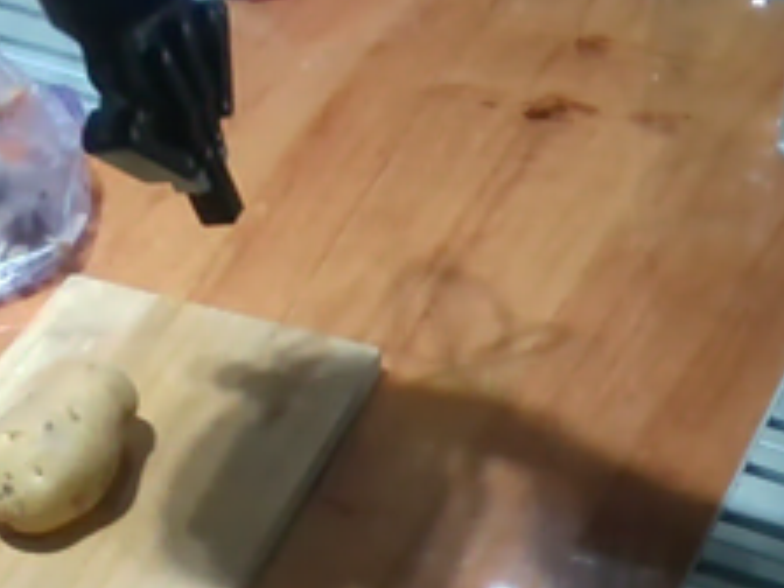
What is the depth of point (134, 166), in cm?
77.7
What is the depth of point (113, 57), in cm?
74.5
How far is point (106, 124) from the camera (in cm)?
74.9
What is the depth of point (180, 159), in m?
0.789
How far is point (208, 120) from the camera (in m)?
0.812
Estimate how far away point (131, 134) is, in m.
0.751
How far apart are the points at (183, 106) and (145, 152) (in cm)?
3.6
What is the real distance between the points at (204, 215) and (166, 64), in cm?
9.0
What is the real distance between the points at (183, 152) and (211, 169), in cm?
2.1
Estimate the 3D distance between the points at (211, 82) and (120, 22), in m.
0.077
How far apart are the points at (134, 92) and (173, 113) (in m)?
0.038
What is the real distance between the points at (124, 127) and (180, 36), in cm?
6.6
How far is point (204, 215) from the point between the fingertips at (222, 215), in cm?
1.9
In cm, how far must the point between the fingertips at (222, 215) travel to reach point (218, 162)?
3.0
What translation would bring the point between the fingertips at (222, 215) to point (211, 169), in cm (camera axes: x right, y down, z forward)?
-0.1, -1.7, -3.1
